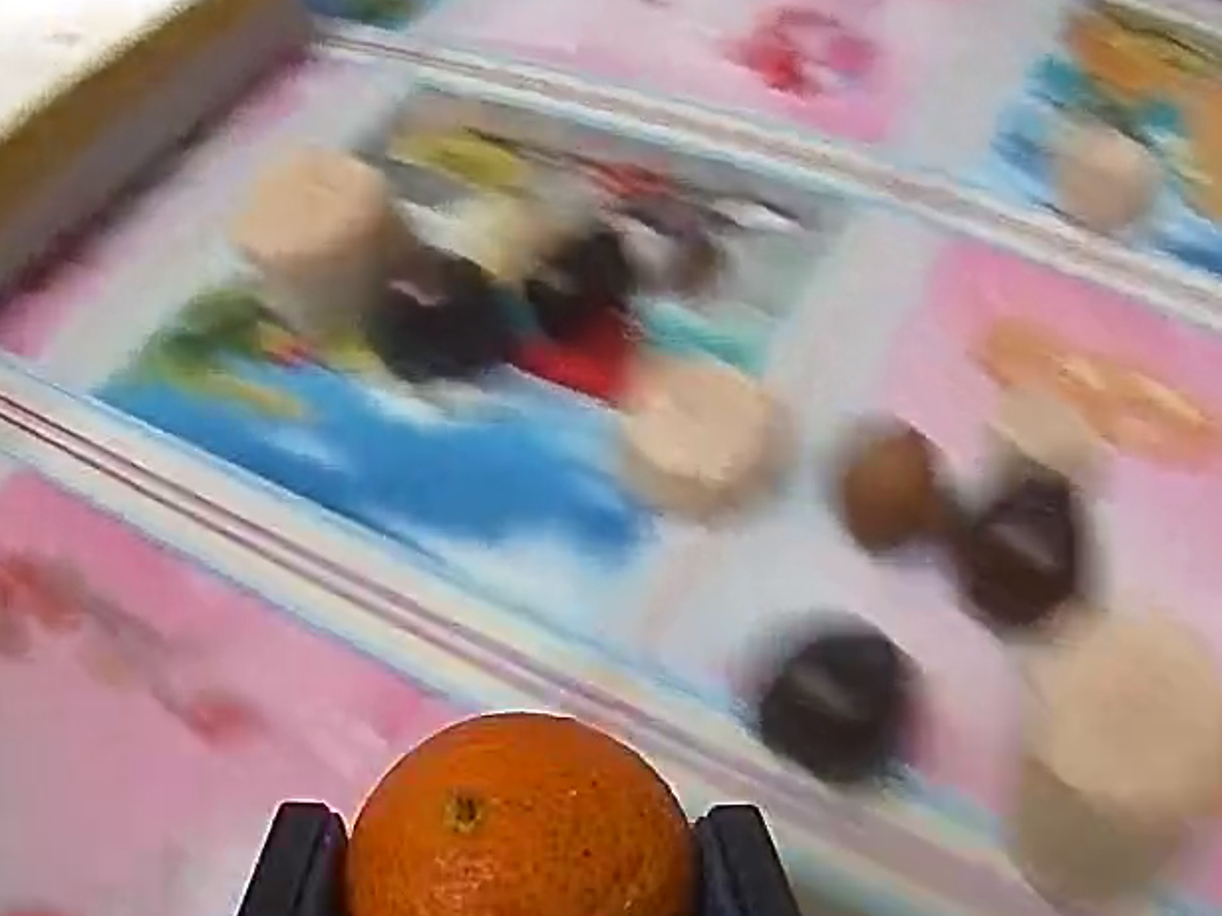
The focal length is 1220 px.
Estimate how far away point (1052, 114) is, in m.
0.281
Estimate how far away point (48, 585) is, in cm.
22.1
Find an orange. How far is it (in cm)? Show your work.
Location: (517, 867)
Edge pixels: (346, 893), (694, 893)
Size in the image = 694 − 346 = 348 px
True size ≈ 3.2 cm
Distance from the camera = focal length × true size ÷ size in the image = 1220 × 3.2 ÷ 348 = 11.2 cm
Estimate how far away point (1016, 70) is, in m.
0.295
